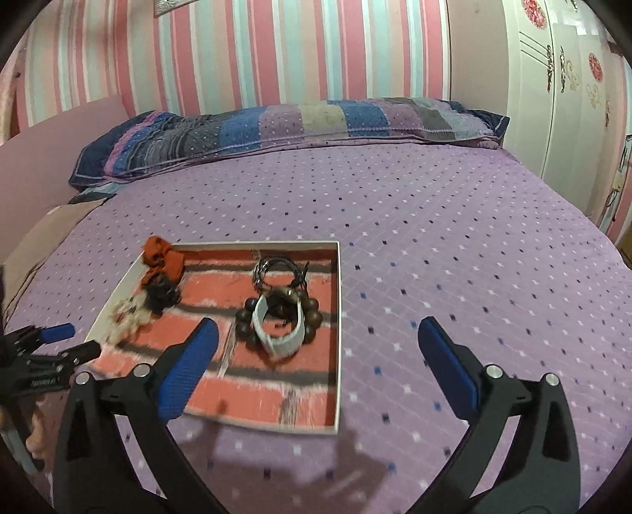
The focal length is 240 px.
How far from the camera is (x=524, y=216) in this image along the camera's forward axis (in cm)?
40.7

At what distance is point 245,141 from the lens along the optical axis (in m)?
0.813

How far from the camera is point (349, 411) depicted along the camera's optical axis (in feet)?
0.609

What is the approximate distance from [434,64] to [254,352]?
1.742 metres

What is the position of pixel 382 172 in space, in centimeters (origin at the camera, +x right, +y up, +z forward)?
(17.9, 20.9, 60.9)

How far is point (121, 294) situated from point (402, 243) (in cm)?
44.8

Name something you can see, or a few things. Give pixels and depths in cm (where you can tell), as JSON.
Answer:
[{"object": "patchwork pillow", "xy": [277, 127], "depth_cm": 81.1}, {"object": "purple dotted bedspread", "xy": [454, 237], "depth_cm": 36.9}, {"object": "white wardrobe", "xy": [569, 87]}]

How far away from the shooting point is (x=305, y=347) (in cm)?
24.2

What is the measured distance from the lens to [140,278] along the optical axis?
330mm

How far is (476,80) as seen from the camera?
0.867 m

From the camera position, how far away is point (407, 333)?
0.245m

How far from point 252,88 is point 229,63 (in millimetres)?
238

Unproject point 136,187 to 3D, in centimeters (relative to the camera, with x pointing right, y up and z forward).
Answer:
(-69.8, 24.9, 73.9)

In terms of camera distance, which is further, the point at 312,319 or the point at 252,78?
the point at 252,78

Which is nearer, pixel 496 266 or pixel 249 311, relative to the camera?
pixel 249 311

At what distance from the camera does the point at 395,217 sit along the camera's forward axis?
425mm

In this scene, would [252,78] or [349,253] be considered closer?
[349,253]

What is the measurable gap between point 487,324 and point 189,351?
0.999 ft
